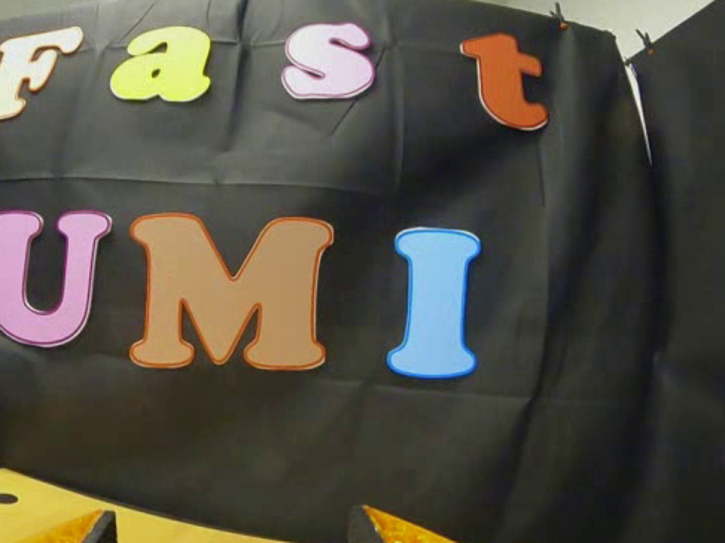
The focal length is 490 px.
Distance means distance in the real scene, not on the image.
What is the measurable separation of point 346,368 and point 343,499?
0.259 metres

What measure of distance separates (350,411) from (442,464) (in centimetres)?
19.7

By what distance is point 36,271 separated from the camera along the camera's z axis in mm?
815

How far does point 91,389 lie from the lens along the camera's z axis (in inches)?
30.29

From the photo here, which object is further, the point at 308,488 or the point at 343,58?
the point at 343,58

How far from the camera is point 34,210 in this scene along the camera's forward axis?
84.2 centimetres

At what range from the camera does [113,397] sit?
769 millimetres

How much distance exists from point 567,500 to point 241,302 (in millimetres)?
740

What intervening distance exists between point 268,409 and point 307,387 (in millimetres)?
79

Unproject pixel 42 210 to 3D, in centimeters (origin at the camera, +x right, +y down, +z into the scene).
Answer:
(-63.6, -16.6, 84.4)

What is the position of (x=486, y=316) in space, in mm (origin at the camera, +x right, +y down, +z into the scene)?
(220, 81, 846)

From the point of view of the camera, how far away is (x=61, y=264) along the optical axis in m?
0.823

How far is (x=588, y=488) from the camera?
2.571ft

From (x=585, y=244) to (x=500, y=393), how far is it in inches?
14.09

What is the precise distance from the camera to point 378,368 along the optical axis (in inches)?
32.05

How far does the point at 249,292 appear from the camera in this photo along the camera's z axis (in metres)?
0.830

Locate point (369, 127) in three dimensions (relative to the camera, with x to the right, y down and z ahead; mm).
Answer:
(27, -320, 929)

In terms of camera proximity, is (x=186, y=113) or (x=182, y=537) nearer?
(x=182, y=537)

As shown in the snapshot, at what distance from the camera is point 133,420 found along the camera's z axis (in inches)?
30.06

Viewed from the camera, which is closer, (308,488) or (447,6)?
(308,488)

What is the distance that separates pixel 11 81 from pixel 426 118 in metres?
1.002
